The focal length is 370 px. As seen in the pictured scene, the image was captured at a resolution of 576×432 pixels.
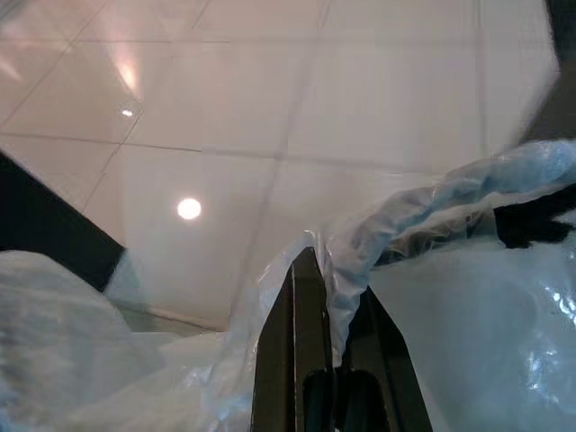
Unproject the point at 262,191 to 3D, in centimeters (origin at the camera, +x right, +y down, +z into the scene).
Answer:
(-7.3, -6.2, 103.4)

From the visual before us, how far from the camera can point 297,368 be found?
68 millimetres

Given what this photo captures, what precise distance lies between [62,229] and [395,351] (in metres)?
0.92

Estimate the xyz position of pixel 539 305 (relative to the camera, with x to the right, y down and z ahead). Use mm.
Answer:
(96, 35, 137)

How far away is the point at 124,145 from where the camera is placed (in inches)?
50.14

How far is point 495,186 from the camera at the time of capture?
8.8 centimetres

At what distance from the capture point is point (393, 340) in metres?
0.07

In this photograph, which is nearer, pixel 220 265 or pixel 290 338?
pixel 290 338

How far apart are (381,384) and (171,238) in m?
0.99

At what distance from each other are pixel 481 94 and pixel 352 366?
1.24m

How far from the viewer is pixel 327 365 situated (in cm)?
6.8

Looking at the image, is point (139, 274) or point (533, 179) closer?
point (533, 179)

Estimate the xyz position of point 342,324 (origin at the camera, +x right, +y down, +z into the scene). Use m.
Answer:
(0.012, 0.024, 0.077)

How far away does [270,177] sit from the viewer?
105.7 cm

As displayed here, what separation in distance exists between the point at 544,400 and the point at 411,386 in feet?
0.36

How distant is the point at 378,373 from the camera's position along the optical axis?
6.8cm

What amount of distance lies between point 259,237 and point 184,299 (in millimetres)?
241

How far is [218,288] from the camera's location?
0.89 metres

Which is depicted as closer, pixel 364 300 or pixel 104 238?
pixel 364 300

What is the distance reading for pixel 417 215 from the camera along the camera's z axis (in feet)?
0.28

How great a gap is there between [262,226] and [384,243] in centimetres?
88.5
